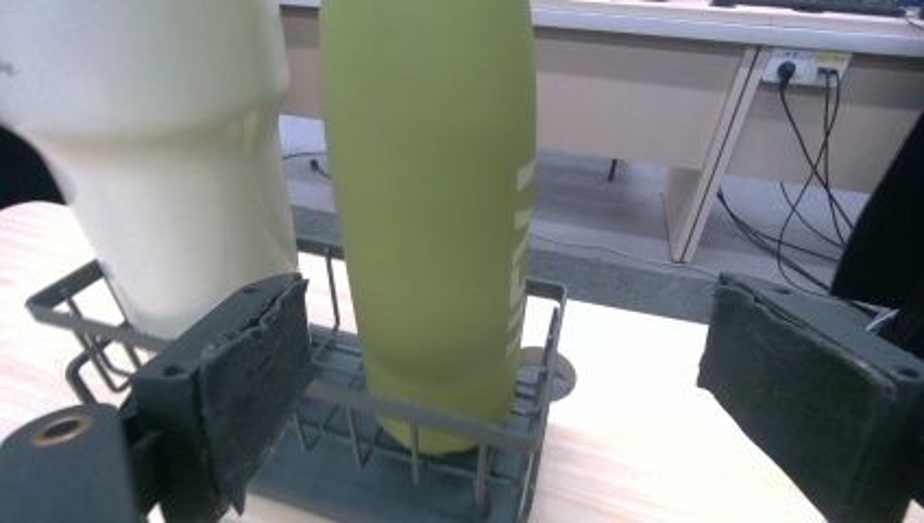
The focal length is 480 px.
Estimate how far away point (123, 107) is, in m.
0.141
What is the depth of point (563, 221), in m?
1.817
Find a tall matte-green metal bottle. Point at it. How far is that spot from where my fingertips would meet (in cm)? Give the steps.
Where the fingertips would meet: at (498, 289), depth ~ 11.2 cm
Tall matte-green metal bottle: at (430, 205), depth ~ 13.9 cm
Forward = object depth - fingertip depth = 13.9 - 11.2 = 2.7 cm
Right of the fingertips ~ -1.8 cm
Down from the fingertips ~ -2.3 cm
Straight-line distance = sqrt(forward**2 + right**2 + down**2) = sqrt(2.7**2 + (-1.8)**2 + (-2.3)**2) = 4.0 cm
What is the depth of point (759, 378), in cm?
8.2
